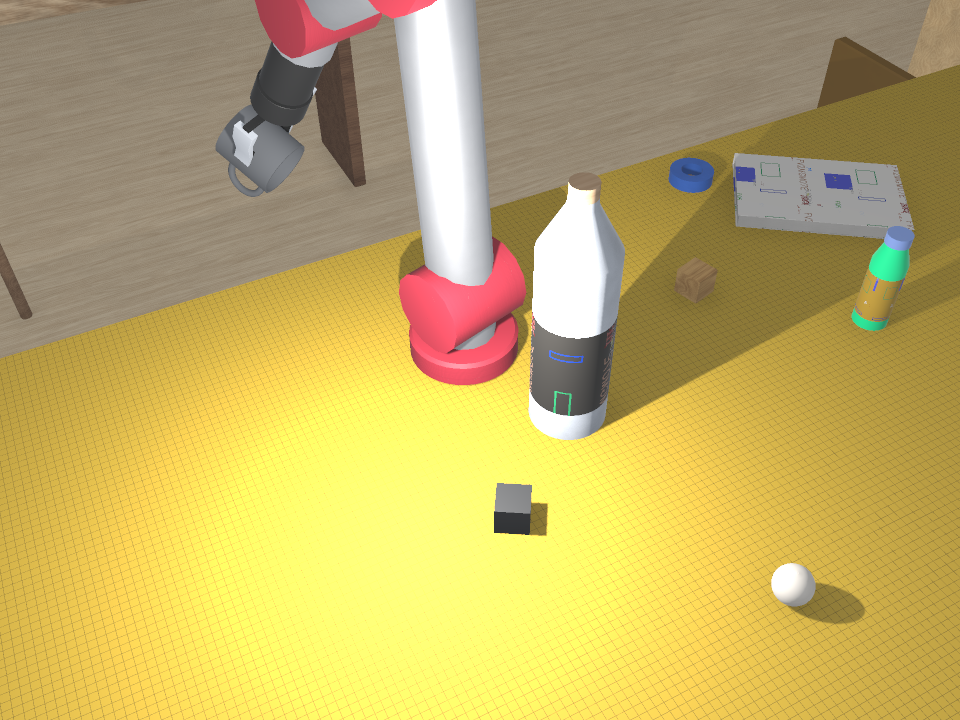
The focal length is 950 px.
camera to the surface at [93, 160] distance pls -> 2838 millimeters
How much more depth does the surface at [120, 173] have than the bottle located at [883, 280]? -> 1660 millimeters
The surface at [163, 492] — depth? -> 1012 millimeters
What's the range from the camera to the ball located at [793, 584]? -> 882 millimeters
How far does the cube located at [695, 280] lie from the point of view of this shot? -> 1199 millimeters
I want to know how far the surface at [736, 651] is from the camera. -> 873 millimeters
